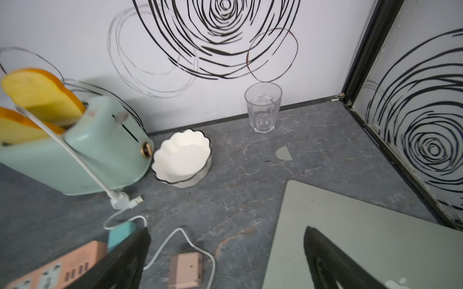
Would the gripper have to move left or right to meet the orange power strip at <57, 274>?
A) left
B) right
A

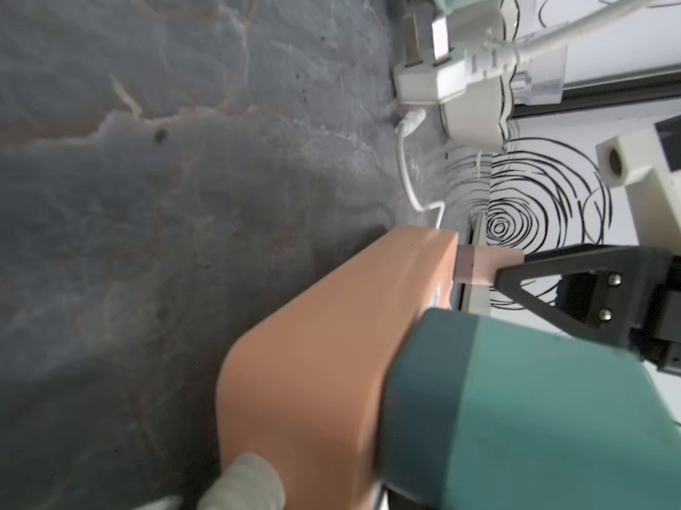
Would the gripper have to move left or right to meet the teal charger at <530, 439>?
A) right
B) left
A

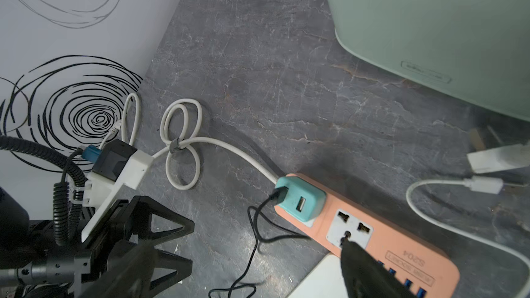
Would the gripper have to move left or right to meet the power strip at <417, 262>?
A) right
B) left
A

